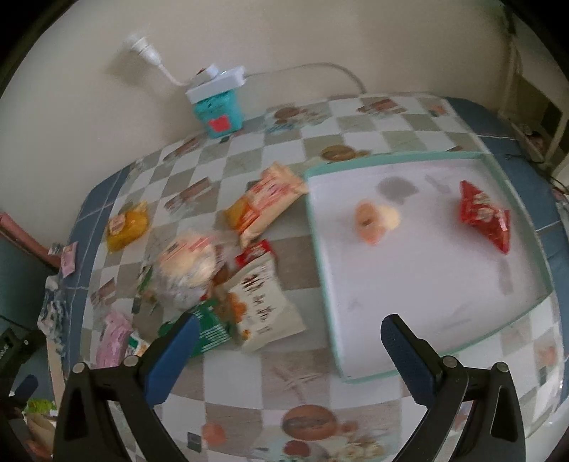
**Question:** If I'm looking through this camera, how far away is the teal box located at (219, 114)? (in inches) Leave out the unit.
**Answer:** 13.4

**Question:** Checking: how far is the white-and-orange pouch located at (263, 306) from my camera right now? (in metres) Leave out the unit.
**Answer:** 0.201

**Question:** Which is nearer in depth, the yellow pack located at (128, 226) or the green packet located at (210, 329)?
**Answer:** green packet

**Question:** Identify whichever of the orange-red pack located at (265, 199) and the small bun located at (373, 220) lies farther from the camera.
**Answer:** orange-red pack

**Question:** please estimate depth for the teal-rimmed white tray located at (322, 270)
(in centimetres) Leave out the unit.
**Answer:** 19.1

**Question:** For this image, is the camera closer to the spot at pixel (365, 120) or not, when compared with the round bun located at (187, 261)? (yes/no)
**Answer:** No.

